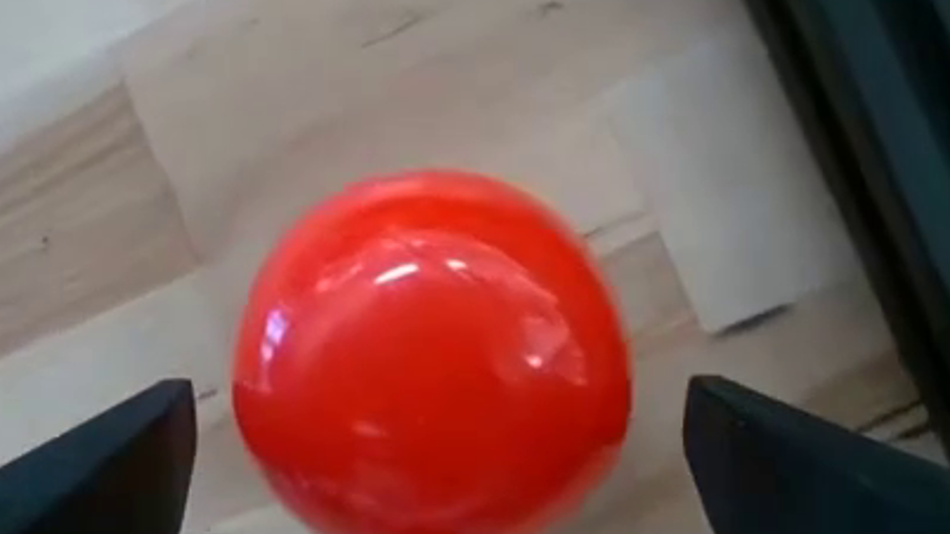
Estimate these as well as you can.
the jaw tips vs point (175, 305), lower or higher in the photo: lower
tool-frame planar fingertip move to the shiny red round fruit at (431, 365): left by 0.3 centimeters and up by 1.3 centimeters
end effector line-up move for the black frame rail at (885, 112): right by 6.0 centimeters and up by 4.1 centimeters
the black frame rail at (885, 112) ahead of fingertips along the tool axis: 1.1 centimeters
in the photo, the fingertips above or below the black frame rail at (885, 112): below
